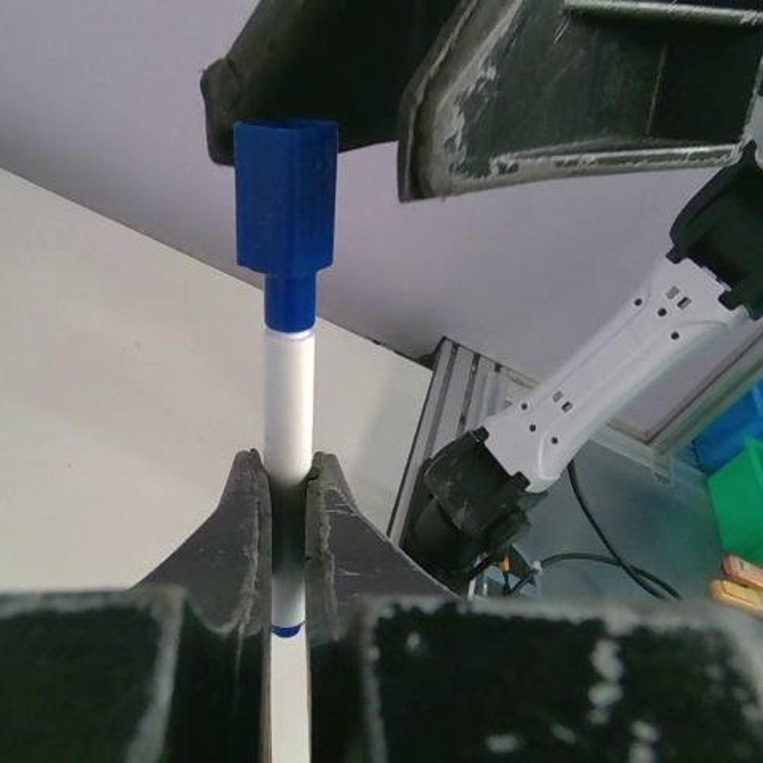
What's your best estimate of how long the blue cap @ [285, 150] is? About 3.4 centimetres
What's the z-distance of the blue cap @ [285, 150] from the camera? About 10.0 centimetres
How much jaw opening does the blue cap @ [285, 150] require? About 1.5 centimetres
